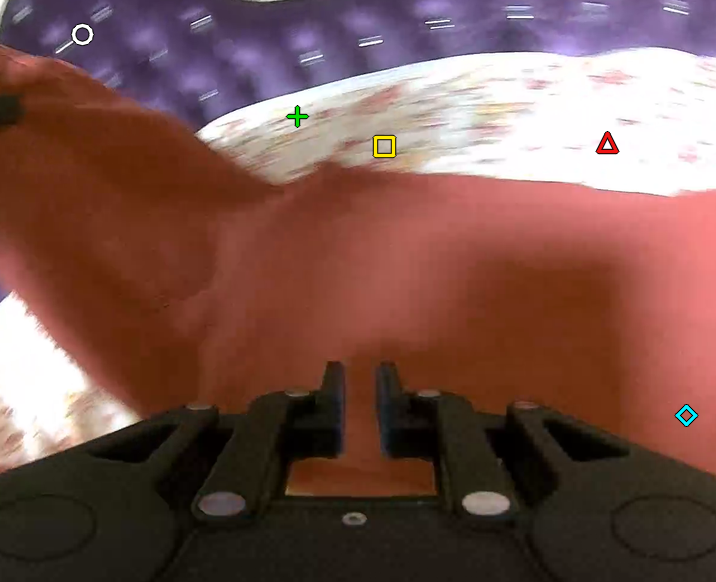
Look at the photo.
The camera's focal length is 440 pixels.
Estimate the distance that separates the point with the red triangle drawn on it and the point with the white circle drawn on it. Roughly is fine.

0.79 m

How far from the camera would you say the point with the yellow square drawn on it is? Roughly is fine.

0.39 m

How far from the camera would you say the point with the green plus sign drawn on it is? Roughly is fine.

0.53 m

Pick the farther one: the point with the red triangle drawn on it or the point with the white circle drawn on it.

the point with the white circle drawn on it

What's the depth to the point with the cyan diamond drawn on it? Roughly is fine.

0.15 m

